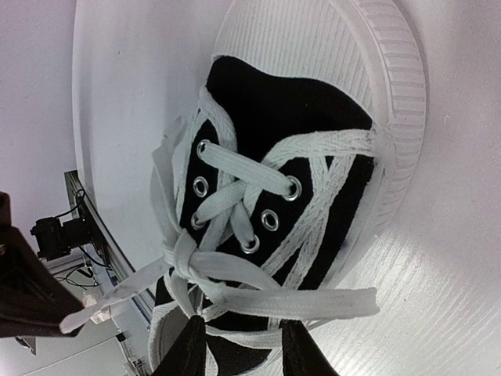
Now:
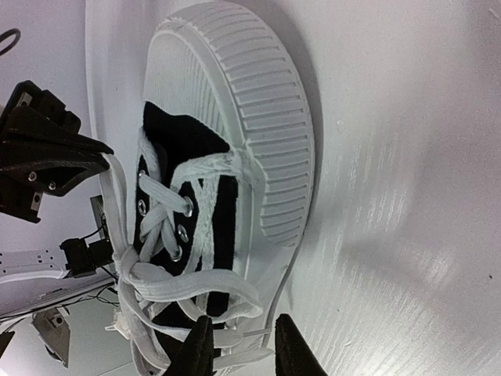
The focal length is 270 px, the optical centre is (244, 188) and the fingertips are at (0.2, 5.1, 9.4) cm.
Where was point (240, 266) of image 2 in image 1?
[342, 258]
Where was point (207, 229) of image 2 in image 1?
[320, 216]
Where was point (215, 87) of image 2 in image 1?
[368, 55]
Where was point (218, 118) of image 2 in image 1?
[367, 90]
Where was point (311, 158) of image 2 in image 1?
[419, 149]
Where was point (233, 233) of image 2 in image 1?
[350, 222]
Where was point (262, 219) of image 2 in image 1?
[381, 207]
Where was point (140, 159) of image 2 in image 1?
[202, 126]
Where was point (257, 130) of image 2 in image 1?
[402, 111]
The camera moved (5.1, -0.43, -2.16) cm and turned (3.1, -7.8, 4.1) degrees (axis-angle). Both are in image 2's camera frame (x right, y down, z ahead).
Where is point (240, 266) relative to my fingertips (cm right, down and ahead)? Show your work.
Match in image 1: (342, 258)
Lens distortion: small
With the camera's turn undone = (342, 258) rotated by (-3.1, 7.8, -4.1) degrees = (394, 270)
Disparity in x = 394 - 240 = 154 px
Pixels from centre = 394 - 244 = 150 px
Depth = (focal length * move right - pixels from centre * move ahead) / disparity = (270 * 5.1 - 150 * (-2.16)) / 154 = (1377 - (-324)) / 154 = 1701 / 154 = 11.0 cm
Right of the camera = (x - centre x) * depth / focal length = (240 - 244) * 11.0 / 270 = -0.2 cm
Down from the camera = (y - centre y) * depth / focal length = (266 - 188) * 11.0 / 270 = 3.2 cm
Offset = (right, down, depth) - fingertips = (-0.2, 3.2, 11.0) - (0.2, 5.1, 9.4) = (-0.4, -1.9, 1.6) cm
Between the fingers? no
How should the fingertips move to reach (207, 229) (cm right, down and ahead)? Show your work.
Match in image 1: (320, 216)
Lens distortion: small
With the camera's turn undone = (320, 216) rotated by (-3.1, 7.8, -4.1) degrees = (365, 225)
Disparity in x = 365 - 207 = 158 px
Pixels from centre = 365 - 244 = 121 px
Depth = (focal length * move right - pixels from centre * move ahead) / disparity = (270 * 5.1 - 121 * (-2.16)) / 158 = (1377 - (-261.36)) / 158 = 1638.36 / 158 = 10.4 cm
Right of the camera = (x - centre x) * depth / focal length = (207 - 244) * 10.4 / 270 = -1.4 cm
Down from the camera = (y - centre y) * depth / focal length = (229 - 188) * 10.4 / 270 = 1.6 cm
Offset = (right, down, depth) - fingertips = (-1.4, 1.6, 10.4) - (0.2, 5.1, 9.4) = (-1.6, -3.5, 1.0) cm
Between the fingers? no
